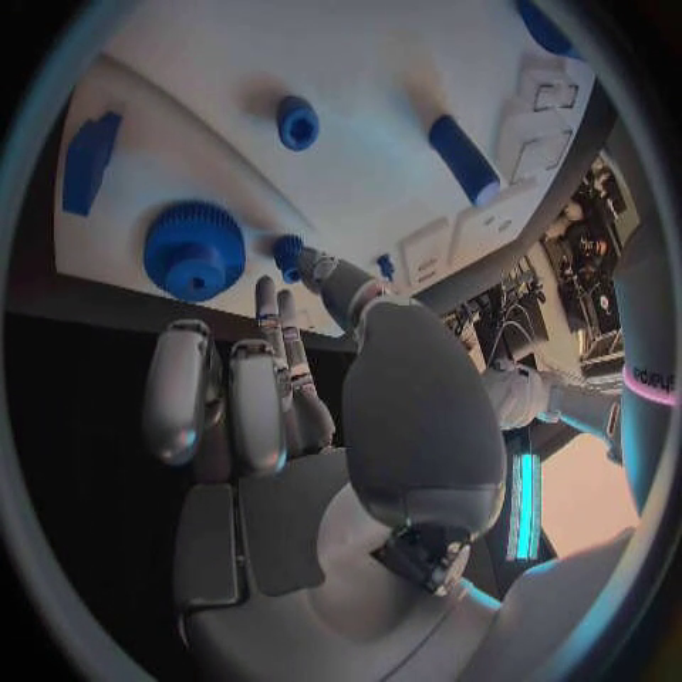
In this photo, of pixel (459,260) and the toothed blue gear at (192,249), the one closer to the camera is the toothed blue gear at (192,249).
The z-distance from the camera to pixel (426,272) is 231 mm.
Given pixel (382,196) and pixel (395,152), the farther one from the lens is pixel (382,196).
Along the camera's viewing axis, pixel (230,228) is 85 mm out.
